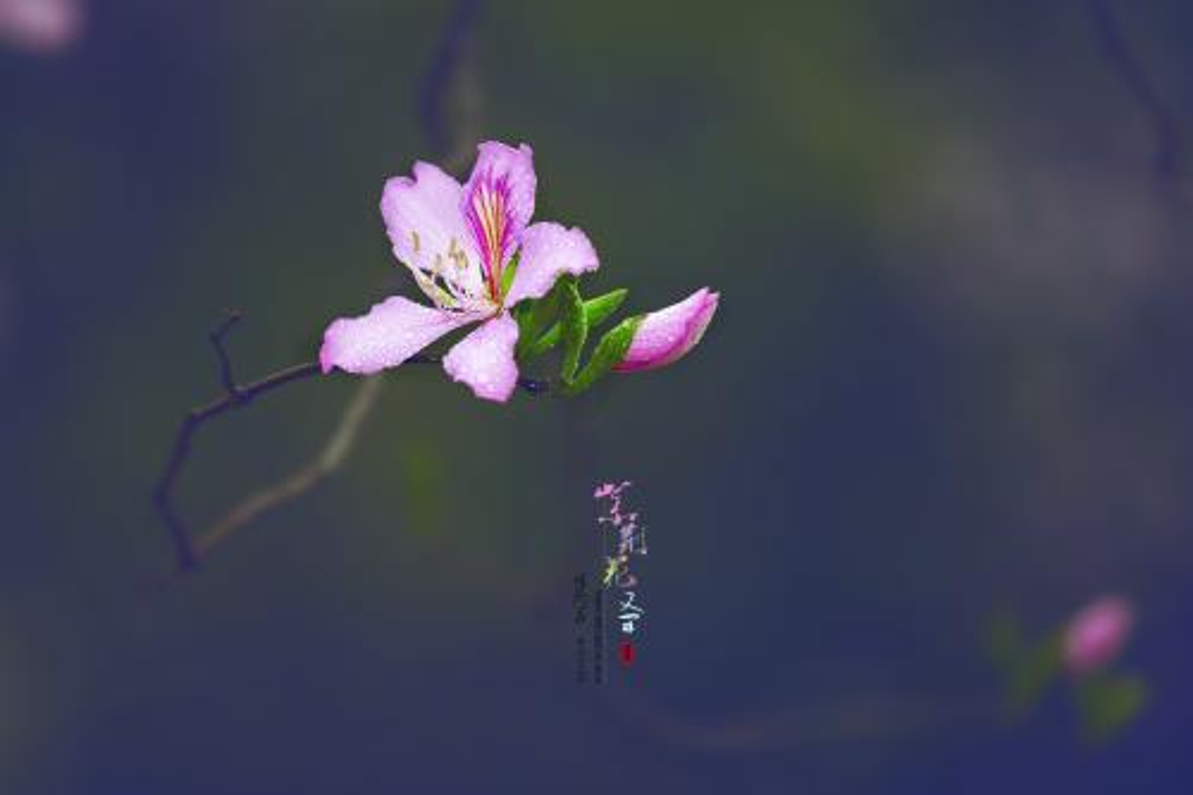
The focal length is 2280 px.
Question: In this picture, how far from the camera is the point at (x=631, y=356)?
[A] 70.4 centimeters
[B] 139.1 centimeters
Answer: [A]

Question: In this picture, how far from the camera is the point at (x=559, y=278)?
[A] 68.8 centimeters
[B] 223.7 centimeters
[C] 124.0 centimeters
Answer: [A]

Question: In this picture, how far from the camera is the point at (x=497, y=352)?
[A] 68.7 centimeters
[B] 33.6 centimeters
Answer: [A]

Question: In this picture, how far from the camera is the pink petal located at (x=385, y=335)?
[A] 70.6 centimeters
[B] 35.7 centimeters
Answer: [A]

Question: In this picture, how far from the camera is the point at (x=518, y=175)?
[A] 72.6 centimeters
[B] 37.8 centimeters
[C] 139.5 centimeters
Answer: [A]

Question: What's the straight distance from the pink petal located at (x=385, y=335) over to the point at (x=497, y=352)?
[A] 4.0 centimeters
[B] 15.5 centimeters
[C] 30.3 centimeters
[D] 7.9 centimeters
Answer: [A]

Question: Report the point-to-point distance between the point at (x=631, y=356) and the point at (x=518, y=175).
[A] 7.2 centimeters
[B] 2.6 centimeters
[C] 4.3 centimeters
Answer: [A]

